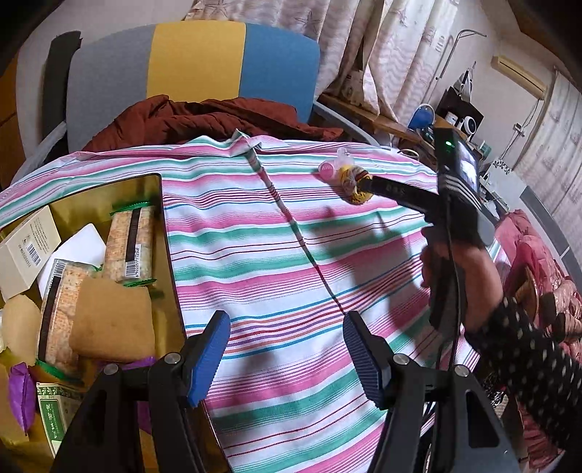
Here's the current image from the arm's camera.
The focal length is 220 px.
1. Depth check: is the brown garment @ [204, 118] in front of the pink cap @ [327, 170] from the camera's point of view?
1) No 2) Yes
1
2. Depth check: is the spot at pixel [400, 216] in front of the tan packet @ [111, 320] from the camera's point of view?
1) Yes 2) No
2
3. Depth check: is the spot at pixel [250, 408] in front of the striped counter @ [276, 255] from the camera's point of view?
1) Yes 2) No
1
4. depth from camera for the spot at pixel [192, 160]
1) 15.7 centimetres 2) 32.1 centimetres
2
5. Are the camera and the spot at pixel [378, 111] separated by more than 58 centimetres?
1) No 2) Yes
2
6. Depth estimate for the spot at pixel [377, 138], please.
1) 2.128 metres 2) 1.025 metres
2
